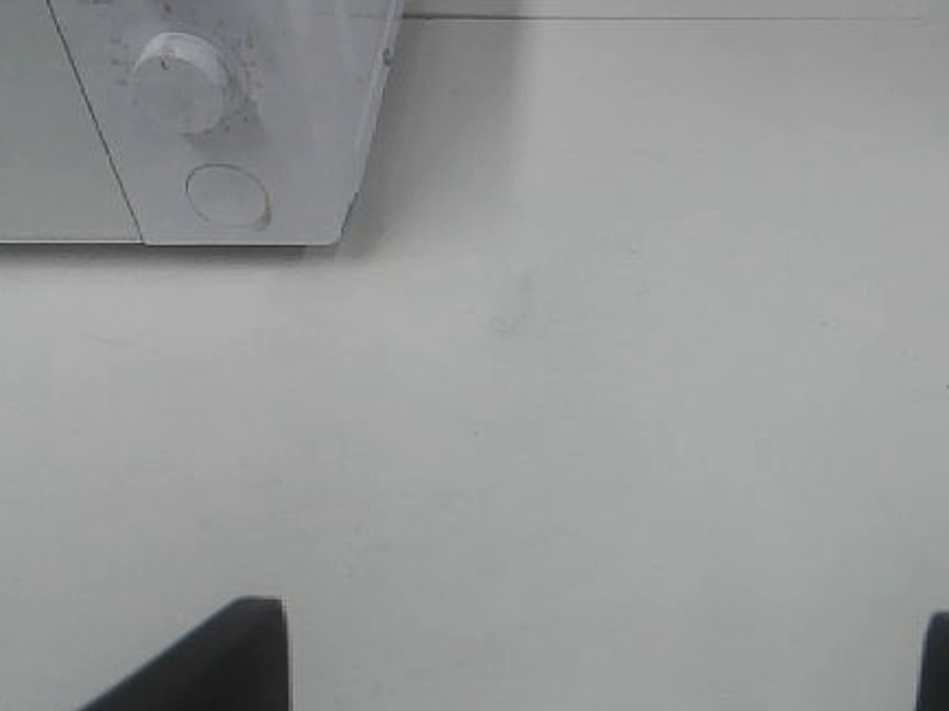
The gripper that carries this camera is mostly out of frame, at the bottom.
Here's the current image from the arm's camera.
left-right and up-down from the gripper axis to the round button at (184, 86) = left by 16 centimeters / up by 3 centimeters
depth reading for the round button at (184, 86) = 44 centimeters
